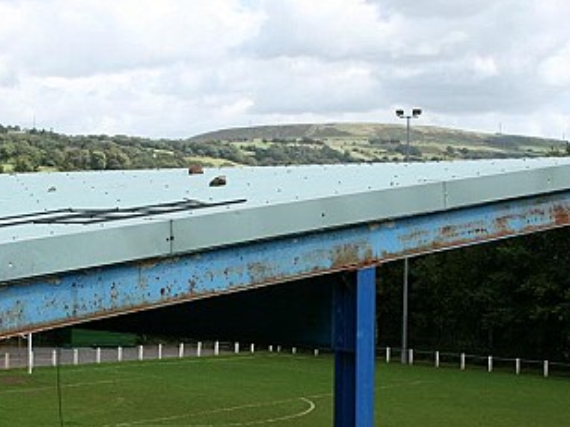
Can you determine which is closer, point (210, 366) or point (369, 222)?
point (369, 222)

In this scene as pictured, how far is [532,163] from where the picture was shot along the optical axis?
49.4ft

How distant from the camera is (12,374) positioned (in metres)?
44.2

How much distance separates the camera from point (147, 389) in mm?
40134

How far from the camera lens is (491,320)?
5022 cm

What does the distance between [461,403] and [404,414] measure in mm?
3311

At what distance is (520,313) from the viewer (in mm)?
49638

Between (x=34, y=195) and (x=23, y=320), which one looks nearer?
(x=23, y=320)

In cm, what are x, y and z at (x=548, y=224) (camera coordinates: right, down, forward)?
(290, 13, 1424)

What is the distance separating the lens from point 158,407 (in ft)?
118

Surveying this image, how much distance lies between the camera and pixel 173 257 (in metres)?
10.2

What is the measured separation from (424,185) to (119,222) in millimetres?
3649

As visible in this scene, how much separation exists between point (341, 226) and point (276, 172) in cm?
446

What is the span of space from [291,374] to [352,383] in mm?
32757

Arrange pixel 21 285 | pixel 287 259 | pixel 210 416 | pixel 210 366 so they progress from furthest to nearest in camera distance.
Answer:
1. pixel 210 366
2. pixel 210 416
3. pixel 287 259
4. pixel 21 285

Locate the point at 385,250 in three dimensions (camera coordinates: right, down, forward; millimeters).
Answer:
(965, 357, 12283)

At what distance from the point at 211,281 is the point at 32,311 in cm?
194

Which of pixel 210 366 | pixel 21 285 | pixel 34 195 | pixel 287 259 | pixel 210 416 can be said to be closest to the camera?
pixel 21 285

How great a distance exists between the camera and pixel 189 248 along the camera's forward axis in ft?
33.3

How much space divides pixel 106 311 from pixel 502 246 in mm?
42230

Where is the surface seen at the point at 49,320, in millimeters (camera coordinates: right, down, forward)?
(-1732, 787, 9244)

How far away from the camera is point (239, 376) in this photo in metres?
44.0

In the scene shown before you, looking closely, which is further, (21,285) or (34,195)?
(34,195)
